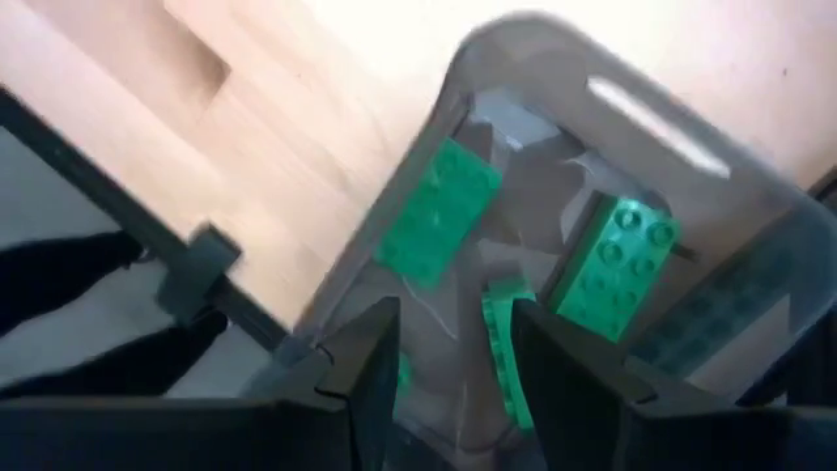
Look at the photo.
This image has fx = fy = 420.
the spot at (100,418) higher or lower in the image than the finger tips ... Lower
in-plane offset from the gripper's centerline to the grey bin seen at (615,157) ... Right: 8.3 centimeters, then up: 2.1 centimeters
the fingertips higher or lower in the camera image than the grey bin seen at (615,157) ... Lower
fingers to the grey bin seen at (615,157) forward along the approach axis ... 10.8 centimeters
